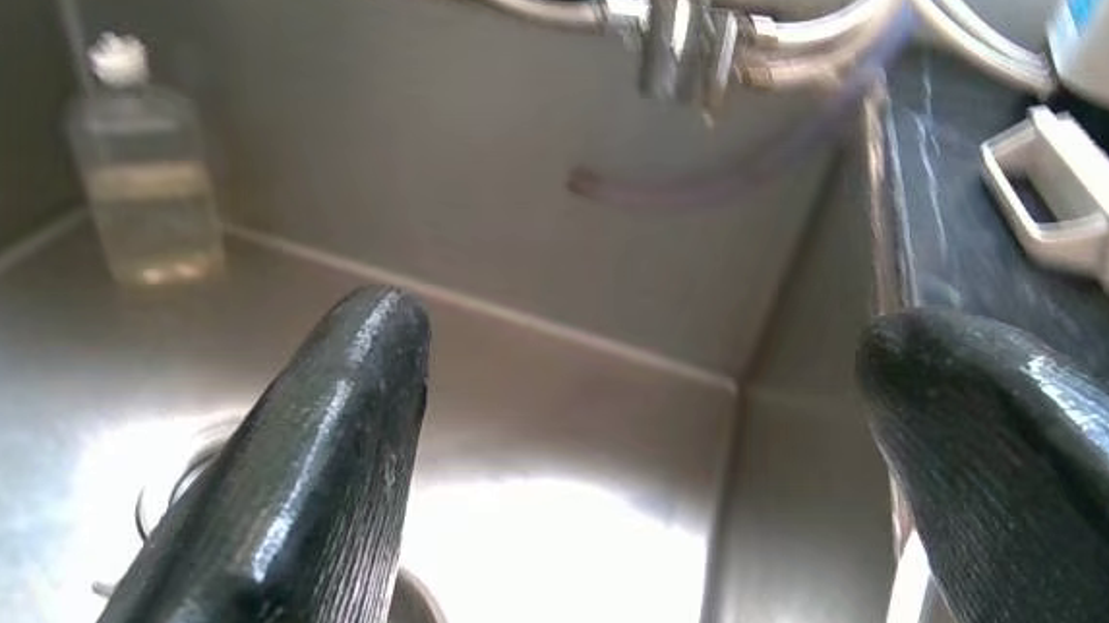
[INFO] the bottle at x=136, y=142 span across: 79 millimeters.
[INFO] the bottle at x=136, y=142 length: 171 millimeters.
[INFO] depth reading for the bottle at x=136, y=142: 485 millimeters.
